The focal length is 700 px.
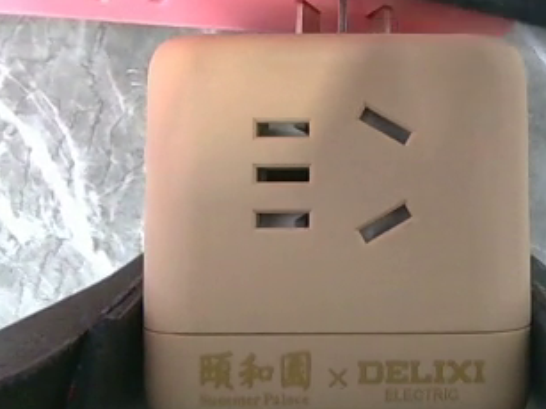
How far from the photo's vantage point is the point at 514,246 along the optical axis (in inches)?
3.78

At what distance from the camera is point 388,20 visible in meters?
0.117

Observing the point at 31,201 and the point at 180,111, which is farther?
the point at 31,201

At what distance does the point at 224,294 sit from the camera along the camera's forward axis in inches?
3.90

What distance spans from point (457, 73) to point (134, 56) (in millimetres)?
87

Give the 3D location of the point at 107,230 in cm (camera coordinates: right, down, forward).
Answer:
(-3.7, 0.6, 16.5)

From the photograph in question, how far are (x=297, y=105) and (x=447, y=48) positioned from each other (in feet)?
0.075

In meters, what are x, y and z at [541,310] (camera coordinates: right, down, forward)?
(0.039, 0.016, 0.099)

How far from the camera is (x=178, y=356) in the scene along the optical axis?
3.94 inches

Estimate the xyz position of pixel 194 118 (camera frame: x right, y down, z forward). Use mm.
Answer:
(-11, -12, 100)

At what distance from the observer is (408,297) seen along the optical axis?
0.096m

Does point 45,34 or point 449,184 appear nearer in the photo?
point 449,184

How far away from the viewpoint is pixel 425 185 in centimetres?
9.6

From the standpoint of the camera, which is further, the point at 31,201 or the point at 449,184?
the point at 31,201

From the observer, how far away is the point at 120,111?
16.1 centimetres

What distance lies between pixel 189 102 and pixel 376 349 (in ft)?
0.141

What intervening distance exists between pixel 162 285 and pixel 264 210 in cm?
1.8

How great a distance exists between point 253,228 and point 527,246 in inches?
1.56

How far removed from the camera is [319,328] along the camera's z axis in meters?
0.097

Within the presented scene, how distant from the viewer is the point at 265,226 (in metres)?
0.099
